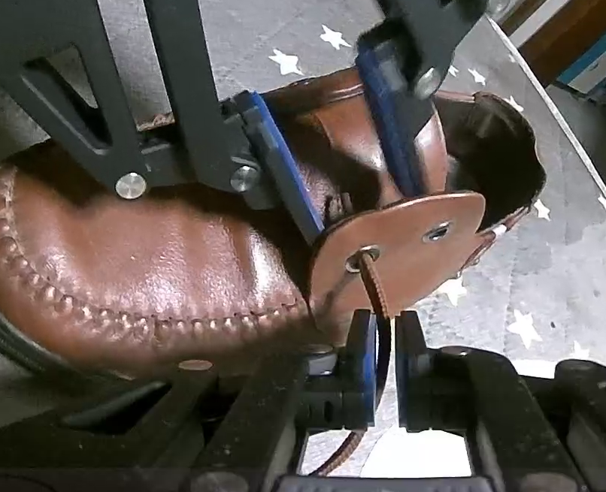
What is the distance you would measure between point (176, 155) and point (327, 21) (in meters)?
0.30

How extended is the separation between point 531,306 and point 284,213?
0.22m

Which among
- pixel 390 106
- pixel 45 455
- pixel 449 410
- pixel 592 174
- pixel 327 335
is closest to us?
pixel 45 455

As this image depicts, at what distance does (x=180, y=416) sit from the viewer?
0.248ft

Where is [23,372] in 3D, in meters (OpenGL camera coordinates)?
(-0.088, -0.041, -0.157)

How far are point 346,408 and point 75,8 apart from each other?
90mm

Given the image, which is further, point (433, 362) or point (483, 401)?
point (433, 362)

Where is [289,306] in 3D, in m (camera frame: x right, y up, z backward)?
(-0.005, -0.019, -0.174)

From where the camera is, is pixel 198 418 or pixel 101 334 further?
pixel 101 334

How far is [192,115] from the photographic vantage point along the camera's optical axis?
0.385ft

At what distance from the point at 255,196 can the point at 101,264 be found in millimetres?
46

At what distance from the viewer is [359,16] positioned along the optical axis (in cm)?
41.6

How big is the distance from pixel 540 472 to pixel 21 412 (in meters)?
0.15

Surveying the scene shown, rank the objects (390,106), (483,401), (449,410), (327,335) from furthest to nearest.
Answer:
(327,335) → (390,106) → (449,410) → (483,401)

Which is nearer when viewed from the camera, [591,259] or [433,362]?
[433,362]

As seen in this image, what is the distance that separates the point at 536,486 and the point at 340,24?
38.8cm

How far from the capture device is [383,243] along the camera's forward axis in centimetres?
17.5

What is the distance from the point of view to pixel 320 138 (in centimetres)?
16.4

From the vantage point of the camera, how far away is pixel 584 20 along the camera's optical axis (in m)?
2.04

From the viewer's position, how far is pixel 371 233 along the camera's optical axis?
0.553 ft

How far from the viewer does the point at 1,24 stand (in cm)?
8.6

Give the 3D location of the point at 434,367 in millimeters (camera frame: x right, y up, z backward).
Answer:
(26, -25, -110)

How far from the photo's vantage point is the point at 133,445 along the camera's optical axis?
0.07m
